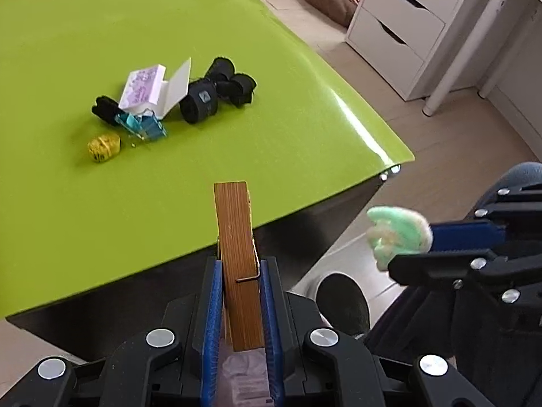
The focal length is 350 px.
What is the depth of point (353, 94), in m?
0.425
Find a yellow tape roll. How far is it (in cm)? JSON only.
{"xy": [103, 146], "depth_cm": 28.9}
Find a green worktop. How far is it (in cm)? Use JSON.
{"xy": [53, 196], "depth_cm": 26.7}
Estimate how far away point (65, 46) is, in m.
0.383
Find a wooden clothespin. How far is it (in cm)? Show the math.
Position in the image: (237, 254)
Endpoints: (231, 182), (248, 350)
Size in pixels = √((248 - 231)² + (350 - 182)²) = 169 px
Physical size ≈ 6.0 cm
Distance from the camera = focal length × physical size / size in pixels = 350 × 6.0 / 169 = 12.4 cm
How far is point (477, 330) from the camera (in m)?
0.240
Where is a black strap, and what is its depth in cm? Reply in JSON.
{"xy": [216, 90], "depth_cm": 34.1}
